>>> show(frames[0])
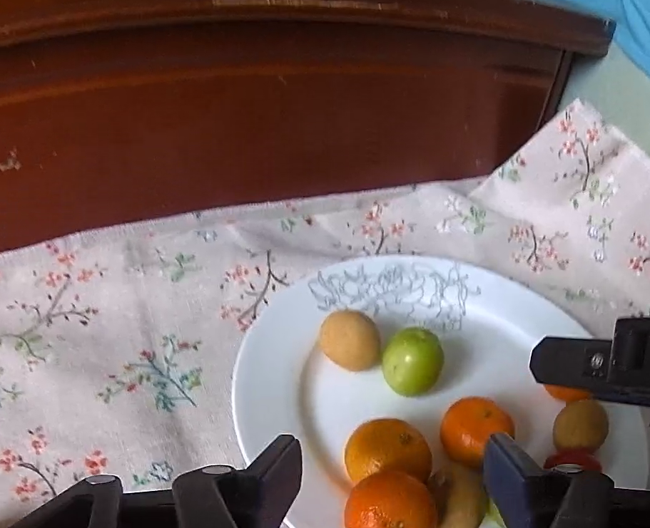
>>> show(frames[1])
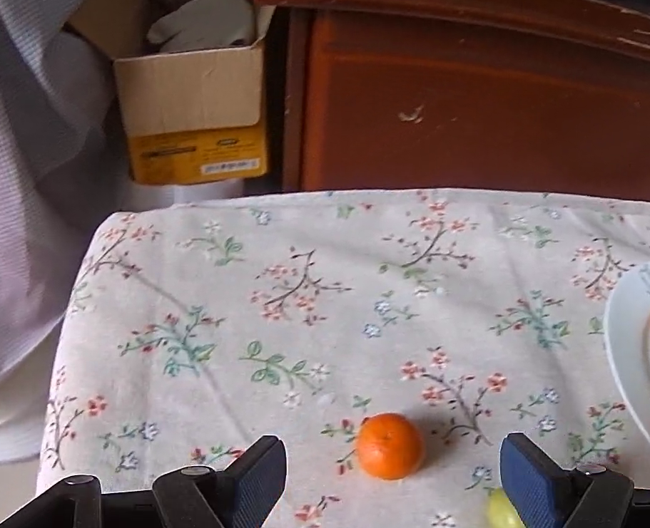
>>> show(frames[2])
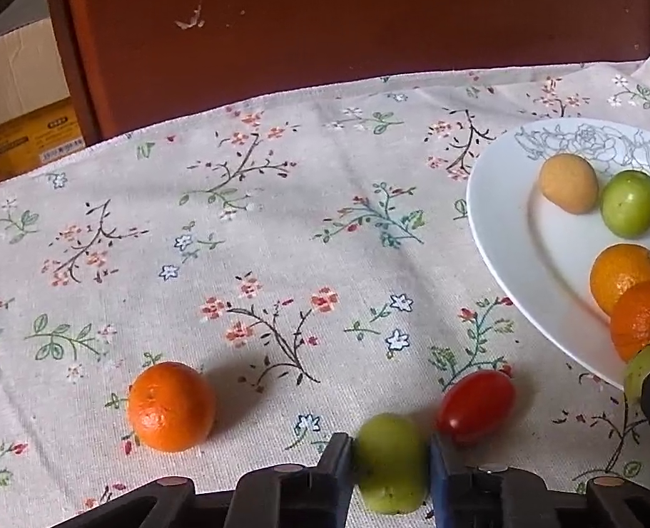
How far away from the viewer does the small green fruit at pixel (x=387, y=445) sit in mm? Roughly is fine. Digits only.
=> 140
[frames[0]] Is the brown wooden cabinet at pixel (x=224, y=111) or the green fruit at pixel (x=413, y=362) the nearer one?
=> green fruit
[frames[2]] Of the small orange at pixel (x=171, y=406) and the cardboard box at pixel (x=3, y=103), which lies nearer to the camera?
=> small orange
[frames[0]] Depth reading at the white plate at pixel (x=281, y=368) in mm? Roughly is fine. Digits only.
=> 244
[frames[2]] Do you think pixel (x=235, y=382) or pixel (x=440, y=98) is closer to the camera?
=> pixel (x=235, y=382)
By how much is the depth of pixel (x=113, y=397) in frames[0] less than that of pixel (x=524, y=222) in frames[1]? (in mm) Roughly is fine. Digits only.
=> 116
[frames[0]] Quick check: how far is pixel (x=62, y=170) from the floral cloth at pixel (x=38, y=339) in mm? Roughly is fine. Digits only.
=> 94
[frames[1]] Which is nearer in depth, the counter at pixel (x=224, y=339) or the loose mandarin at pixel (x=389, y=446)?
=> loose mandarin
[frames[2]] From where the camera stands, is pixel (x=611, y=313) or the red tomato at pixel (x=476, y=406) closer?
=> red tomato at pixel (x=476, y=406)
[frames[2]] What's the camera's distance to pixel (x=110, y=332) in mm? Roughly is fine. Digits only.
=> 209
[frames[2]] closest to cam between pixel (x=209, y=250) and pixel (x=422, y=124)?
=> pixel (x=209, y=250)
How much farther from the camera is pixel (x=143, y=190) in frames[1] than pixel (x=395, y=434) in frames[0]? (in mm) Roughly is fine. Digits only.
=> 295
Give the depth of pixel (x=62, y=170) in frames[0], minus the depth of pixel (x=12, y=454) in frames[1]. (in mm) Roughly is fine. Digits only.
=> -255
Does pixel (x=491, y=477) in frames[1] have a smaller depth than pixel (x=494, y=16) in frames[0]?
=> yep
